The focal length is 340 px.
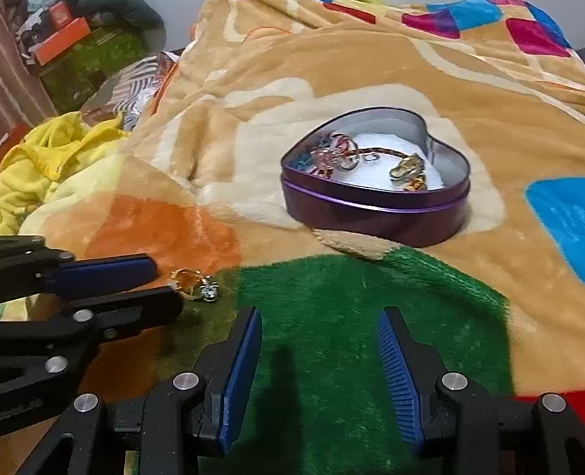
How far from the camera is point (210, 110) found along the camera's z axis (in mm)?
293

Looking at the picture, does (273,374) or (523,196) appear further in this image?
(523,196)

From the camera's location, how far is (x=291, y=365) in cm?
13.6

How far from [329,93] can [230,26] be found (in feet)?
1.32

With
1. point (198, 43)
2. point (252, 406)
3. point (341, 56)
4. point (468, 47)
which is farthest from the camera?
point (198, 43)

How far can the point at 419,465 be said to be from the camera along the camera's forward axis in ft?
0.32

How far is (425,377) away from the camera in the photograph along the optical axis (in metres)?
0.08

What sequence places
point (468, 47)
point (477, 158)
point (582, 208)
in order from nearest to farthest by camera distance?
point (582, 208)
point (477, 158)
point (468, 47)

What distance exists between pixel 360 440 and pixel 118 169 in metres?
0.22

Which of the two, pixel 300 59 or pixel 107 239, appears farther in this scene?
pixel 300 59

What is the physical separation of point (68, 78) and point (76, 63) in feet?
0.39

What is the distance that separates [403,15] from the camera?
0.58m

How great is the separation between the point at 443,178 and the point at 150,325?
158 millimetres

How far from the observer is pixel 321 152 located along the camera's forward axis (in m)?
0.20

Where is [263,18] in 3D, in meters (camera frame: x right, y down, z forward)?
(-0.059, -0.392, 0.524)

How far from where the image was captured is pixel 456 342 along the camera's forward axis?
12.4cm

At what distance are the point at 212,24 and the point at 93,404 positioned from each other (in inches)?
27.11

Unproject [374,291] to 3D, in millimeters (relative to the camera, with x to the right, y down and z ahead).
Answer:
(37, 24, 151)

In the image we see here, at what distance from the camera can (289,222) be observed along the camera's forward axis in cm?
19.5

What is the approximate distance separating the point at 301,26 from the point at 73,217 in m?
0.49

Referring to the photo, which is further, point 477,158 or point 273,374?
point 477,158

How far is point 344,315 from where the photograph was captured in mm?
147

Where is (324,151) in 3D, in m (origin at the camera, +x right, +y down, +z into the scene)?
(0.019, -0.051, 0.196)
